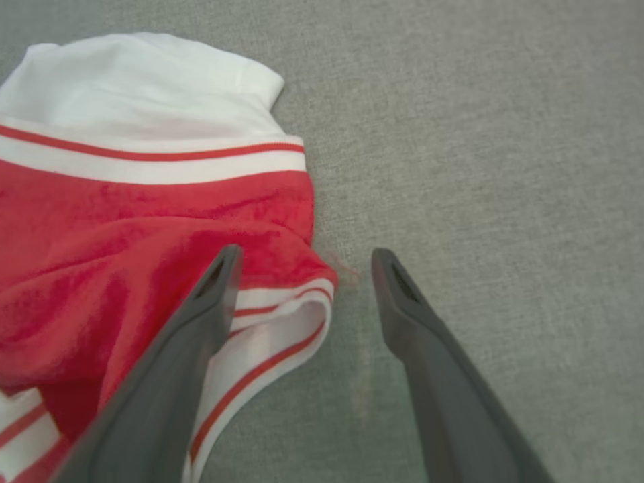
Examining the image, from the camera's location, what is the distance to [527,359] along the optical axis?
12.1 centimetres

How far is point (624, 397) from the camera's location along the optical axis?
119 mm

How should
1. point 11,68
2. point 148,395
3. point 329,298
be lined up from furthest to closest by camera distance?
point 11,68 > point 329,298 > point 148,395

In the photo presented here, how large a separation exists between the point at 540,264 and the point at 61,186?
0.605 ft

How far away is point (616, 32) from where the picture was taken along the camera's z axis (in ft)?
0.474

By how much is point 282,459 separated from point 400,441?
0.044m

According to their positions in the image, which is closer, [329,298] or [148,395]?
[148,395]

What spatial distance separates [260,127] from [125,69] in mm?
62

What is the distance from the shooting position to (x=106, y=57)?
0.420ft

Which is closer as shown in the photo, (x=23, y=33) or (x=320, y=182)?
(x=320, y=182)

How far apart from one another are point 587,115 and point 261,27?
150mm

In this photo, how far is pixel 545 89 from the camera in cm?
13.9

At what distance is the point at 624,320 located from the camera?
0.402 ft

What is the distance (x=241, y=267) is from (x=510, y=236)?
10.2 cm

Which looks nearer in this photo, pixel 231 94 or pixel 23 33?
pixel 231 94

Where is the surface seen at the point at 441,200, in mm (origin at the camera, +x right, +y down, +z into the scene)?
(47, -16, 132)

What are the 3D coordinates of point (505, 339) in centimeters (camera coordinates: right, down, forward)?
(6.8, 3.6, 12.3)

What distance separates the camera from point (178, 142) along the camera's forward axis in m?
0.126

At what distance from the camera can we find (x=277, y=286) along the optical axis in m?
0.117

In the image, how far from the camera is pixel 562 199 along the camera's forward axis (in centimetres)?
13.0

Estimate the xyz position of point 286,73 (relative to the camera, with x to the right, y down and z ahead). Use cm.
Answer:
(-1.6, -7.6, 14.7)

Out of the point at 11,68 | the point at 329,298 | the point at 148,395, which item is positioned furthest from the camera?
the point at 11,68

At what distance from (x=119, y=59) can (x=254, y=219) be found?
0.290ft
